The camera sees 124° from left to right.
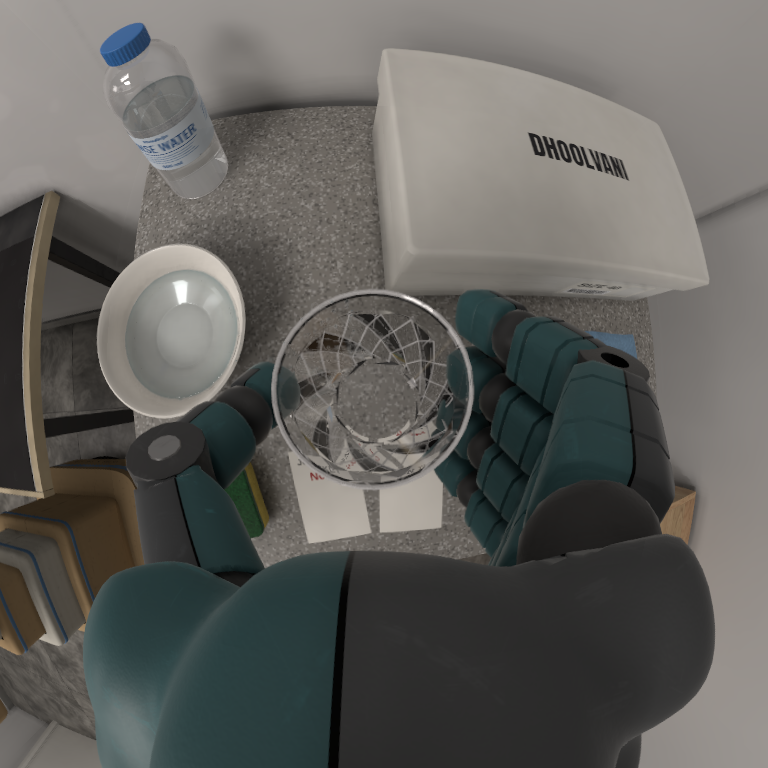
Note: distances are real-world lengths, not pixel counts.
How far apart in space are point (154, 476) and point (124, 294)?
0.781ft

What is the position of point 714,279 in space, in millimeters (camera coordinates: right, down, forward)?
(746, -236, 524)

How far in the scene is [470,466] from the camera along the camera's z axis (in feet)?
0.572

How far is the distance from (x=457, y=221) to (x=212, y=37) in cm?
29.6

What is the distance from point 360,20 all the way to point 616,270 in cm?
31.4

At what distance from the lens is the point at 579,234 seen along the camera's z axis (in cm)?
21.3

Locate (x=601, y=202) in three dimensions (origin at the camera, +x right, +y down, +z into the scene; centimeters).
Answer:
(17.2, -14.4, 21.7)

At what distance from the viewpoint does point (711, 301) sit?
54.5 centimetres

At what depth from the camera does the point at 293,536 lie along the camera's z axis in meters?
0.302

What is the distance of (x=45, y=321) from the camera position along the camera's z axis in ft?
2.865

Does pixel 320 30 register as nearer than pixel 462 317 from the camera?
No

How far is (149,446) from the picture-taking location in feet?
0.341

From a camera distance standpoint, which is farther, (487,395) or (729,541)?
(729,541)

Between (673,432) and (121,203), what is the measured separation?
50.65 inches

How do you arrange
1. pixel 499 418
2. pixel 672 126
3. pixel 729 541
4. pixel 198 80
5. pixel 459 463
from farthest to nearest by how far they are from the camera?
pixel 729 541 → pixel 672 126 → pixel 198 80 → pixel 459 463 → pixel 499 418

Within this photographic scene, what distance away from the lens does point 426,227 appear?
0.647 ft

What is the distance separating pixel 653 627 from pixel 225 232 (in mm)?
368

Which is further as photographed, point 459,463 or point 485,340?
point 459,463

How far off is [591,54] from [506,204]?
0.865 feet

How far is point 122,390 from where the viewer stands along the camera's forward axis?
23.5 cm

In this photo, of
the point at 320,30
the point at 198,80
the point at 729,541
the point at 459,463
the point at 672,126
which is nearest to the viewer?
the point at 459,463

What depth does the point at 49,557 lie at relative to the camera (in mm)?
491

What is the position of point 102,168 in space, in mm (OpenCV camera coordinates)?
(-390, -298, 313)
